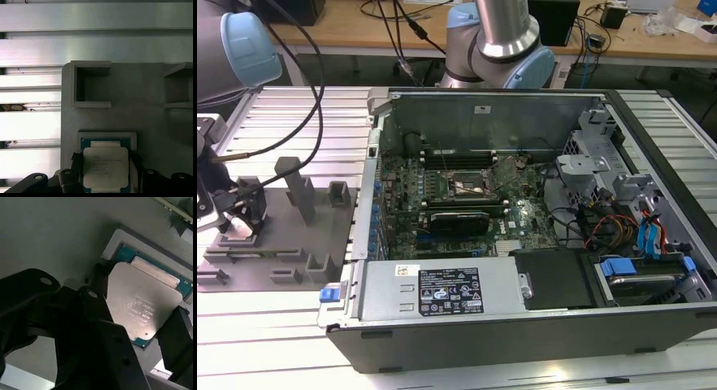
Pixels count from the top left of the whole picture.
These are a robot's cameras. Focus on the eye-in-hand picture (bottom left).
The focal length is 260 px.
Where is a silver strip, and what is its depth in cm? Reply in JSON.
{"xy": [155, 275], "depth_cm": 14.0}
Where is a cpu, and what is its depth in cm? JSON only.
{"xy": [138, 308], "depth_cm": 14.6}
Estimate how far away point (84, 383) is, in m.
0.075
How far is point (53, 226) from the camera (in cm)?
14.1
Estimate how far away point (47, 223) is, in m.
0.140
